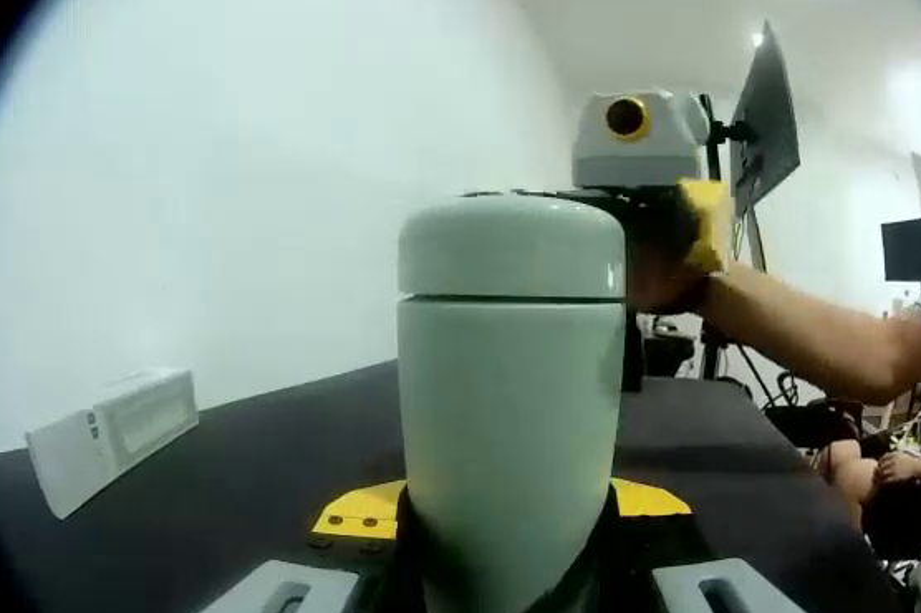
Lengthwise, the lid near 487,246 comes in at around 5.1 cm.
